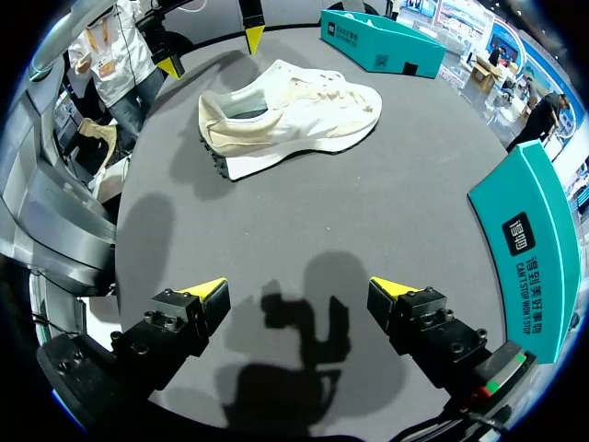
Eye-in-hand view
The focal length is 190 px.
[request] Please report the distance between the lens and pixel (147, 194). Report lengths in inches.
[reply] roughly 10.4 inches
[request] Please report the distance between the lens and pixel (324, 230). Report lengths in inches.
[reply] roughly 9.1 inches
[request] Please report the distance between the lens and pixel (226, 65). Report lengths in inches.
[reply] roughly 17.8 inches
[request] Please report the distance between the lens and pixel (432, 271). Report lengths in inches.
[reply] roughly 8.0 inches
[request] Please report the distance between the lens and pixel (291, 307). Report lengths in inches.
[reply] roughly 7.7 inches
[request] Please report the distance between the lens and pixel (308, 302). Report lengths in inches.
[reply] roughly 7.8 inches
